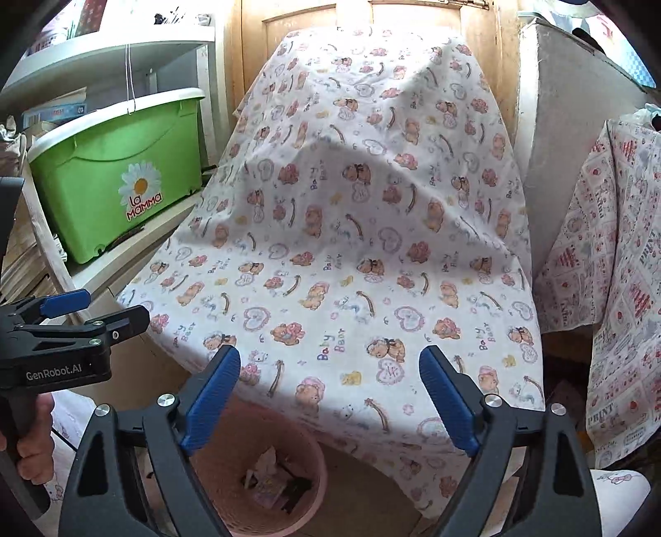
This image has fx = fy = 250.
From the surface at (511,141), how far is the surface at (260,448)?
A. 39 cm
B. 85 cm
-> B
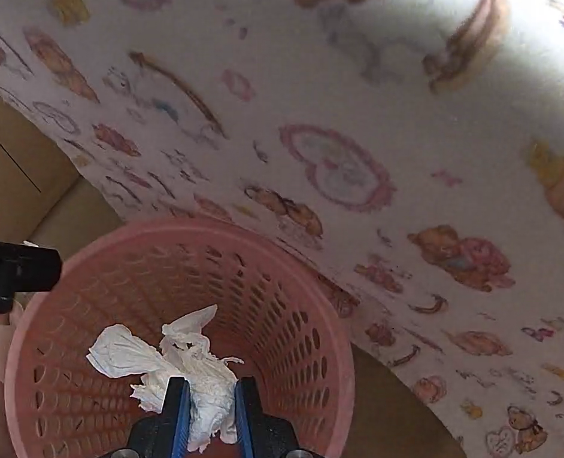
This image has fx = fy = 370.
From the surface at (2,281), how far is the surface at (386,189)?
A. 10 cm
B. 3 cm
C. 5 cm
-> A
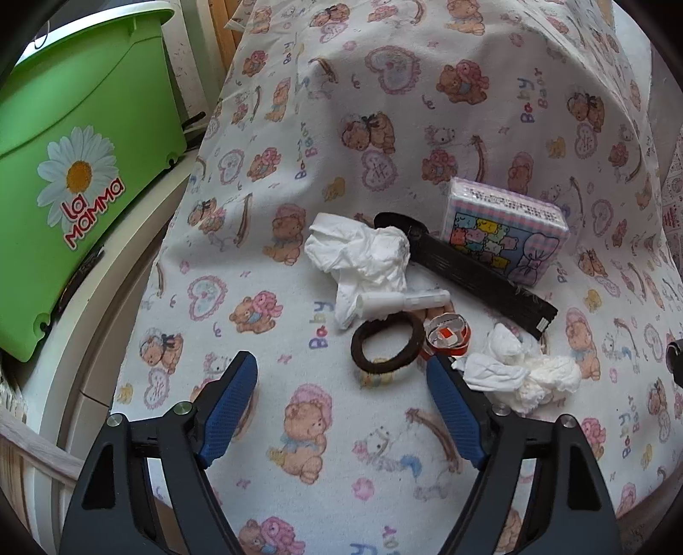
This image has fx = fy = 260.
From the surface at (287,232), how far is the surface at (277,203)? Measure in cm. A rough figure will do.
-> 2 cm
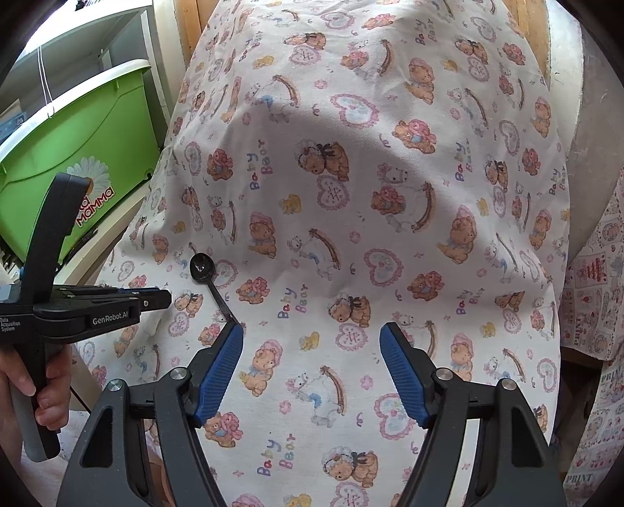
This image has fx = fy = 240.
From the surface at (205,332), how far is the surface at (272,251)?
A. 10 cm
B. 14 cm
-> A
